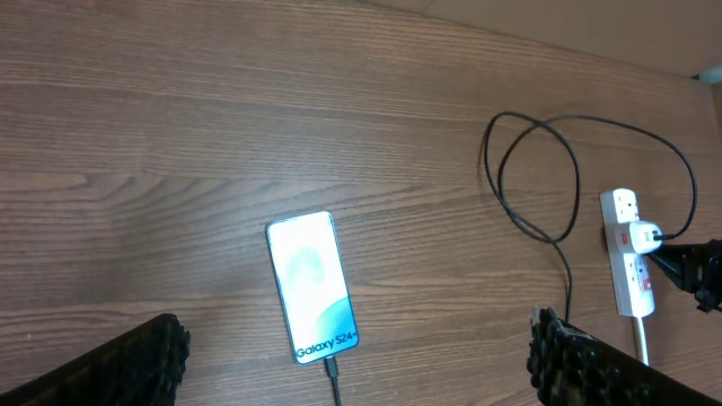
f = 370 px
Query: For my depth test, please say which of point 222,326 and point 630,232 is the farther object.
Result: That would be point 630,232.
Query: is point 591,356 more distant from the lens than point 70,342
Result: No.
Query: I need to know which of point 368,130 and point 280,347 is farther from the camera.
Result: Point 368,130.
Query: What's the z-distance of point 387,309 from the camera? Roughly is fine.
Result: 448 millimeters.
